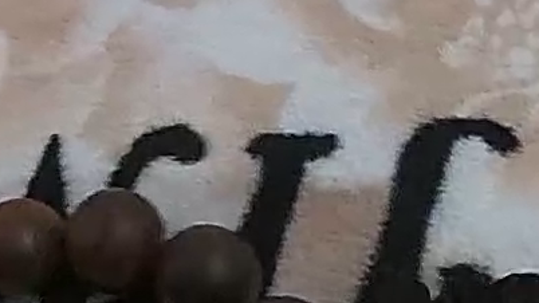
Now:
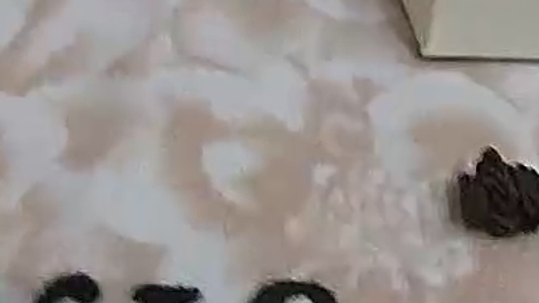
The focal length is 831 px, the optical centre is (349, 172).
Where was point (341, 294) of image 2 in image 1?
[523, 132]
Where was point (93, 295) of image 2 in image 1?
[196, 151]
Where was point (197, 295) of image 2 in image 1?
[334, 143]
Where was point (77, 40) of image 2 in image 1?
out of view
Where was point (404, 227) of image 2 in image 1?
out of view
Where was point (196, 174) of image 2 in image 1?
out of view
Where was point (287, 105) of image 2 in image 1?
out of view
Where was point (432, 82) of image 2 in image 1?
out of view
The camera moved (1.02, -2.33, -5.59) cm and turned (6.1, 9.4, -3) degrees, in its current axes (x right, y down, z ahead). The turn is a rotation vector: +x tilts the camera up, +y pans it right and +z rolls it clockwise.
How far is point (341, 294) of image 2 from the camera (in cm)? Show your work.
Match in image 1: (523, 132)
Lens distortion: small
Without the rotation = (523, 132) rotated by (-6.1, -9.4, 3) degrees = (384, 226)
Disparity in y = 226 − 294 = -68 px
Pixels from centre = 226 − 172 = 54 px
Depth = (focal length × move down − pixels from centre × move ahead) ÷ disparity = (831 × (-2.33) − 54 × (-5.59)) ÷ (-68) = (-1936.23 − (-301.86)) ÷ (-68) = -1634.37 ÷ (-68) = 24.0 cm
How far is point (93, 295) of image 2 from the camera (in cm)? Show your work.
Match in image 1: (196, 151)
Lens distortion: too large to triangulate
Depth by eye ≈ 22.2 cm
